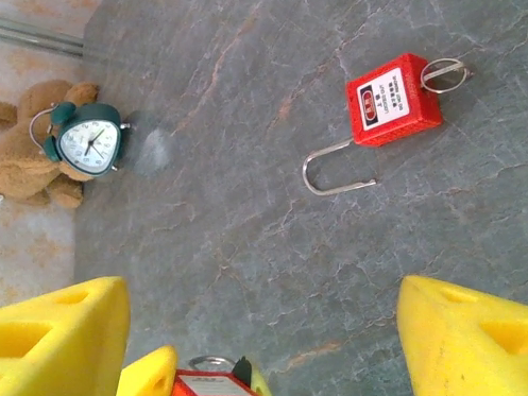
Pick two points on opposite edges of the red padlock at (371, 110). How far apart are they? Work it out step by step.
Real size ≈ 4.4 cm
Edge pixels: (347, 84), (397, 138)
Size in the image = sqrt((397 - 347)^2 + (138 - 84)^2) = 74 px
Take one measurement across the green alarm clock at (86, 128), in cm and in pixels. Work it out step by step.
Real size ≈ 8.7 cm
Edge pixels: (74, 167), (94, 103)
Size in the image = sqrt((94 - 74)^2 + (167 - 103)^2) = 67 px
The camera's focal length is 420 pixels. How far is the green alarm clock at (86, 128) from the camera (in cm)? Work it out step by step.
Distance from the camera = focal length * real size / size in the image = 420 * 8.7 / 67 = 54.5 cm
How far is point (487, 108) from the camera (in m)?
0.204
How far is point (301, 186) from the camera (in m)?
0.298
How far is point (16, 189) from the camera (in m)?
0.622
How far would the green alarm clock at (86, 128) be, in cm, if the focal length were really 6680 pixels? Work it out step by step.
Distance from the camera = focal length * real size / size in the image = 6680 * 8.7 / 67 = 867.4 cm
